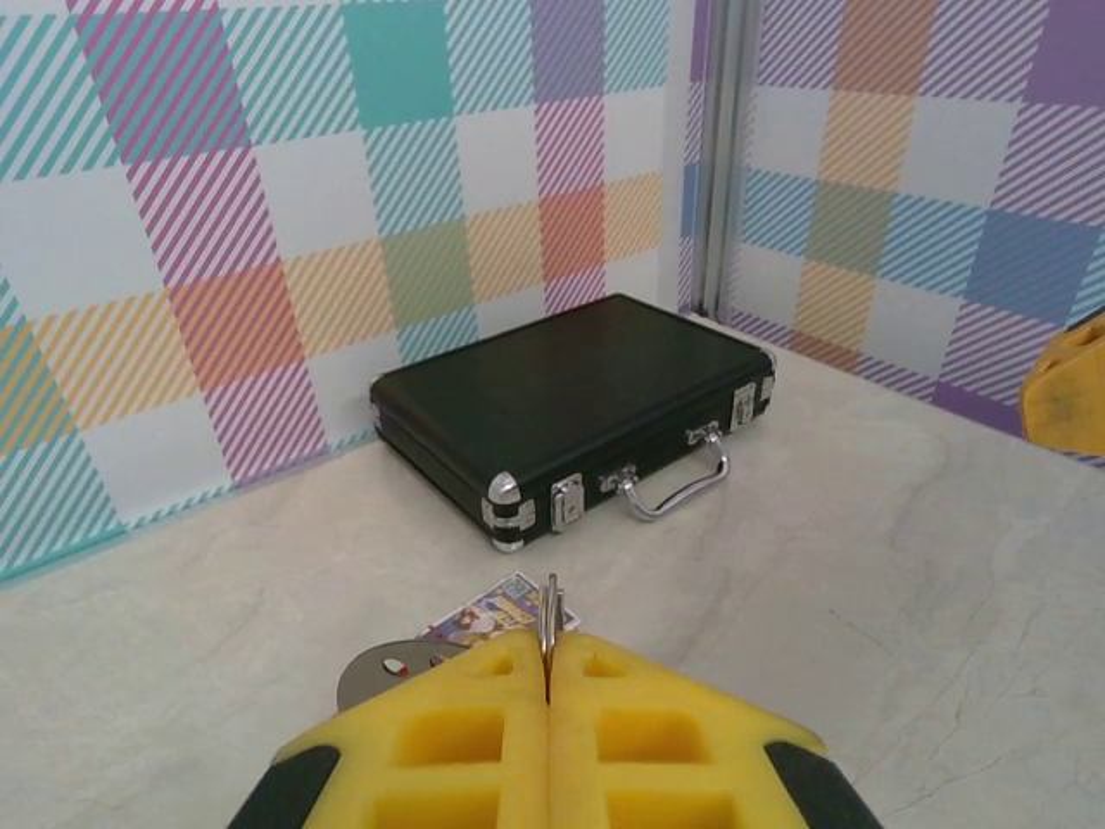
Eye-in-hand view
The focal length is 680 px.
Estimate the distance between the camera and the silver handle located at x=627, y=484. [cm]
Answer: The silver handle located at x=627, y=484 sits about 49.6 centimetres away.
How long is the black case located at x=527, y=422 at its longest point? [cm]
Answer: I'd guess 30.9 centimetres.
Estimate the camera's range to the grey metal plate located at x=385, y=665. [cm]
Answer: The depth is 38.7 centimetres.
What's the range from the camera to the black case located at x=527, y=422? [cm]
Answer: Looks like 50.2 centimetres.
